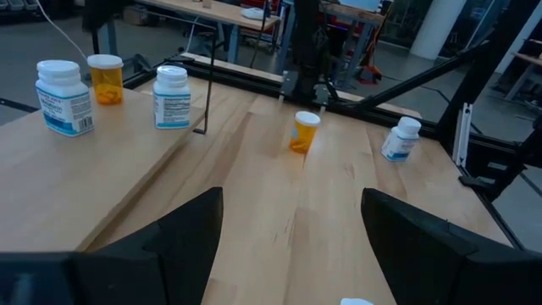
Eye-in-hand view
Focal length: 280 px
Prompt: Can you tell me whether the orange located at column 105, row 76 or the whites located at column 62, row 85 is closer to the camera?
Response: the whites

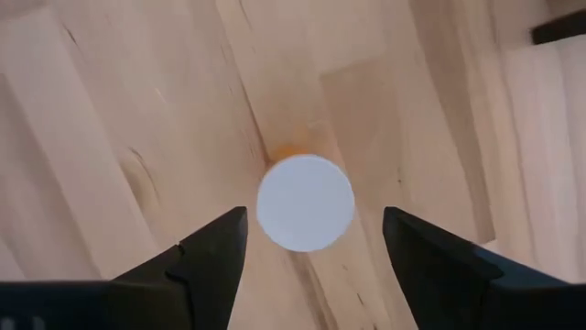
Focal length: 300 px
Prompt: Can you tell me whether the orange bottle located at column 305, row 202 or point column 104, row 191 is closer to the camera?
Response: the orange bottle located at column 305, row 202

